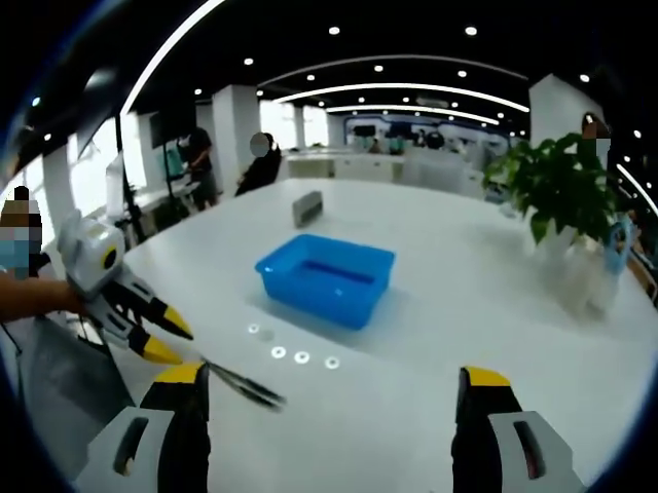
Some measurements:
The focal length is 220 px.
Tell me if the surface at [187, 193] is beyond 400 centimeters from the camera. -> No.
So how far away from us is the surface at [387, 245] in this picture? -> 44.4 centimeters or so.
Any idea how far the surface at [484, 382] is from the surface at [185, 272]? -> 49.2 centimeters or so.
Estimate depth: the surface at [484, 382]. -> The camera is 7.0 centimeters from the surface at [484, 382].
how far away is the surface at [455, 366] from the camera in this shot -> 19.8 centimeters from the camera.
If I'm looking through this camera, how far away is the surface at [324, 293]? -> The depth is 25.2 centimeters.
